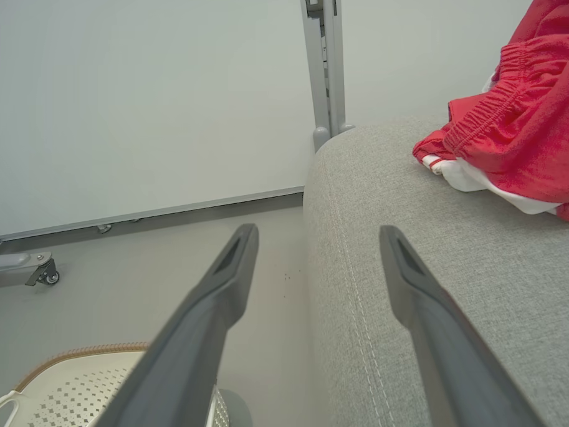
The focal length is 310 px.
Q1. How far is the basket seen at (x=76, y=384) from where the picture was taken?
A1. 48.3 centimeters

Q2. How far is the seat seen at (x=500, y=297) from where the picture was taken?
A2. 19.0 centimeters

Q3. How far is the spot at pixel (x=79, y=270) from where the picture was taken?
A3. 84.9 centimeters

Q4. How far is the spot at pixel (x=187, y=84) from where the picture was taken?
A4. 67.4 centimeters

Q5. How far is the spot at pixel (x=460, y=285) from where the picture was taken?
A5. 20.5 centimeters

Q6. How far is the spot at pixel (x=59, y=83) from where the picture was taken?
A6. 66.2 centimeters

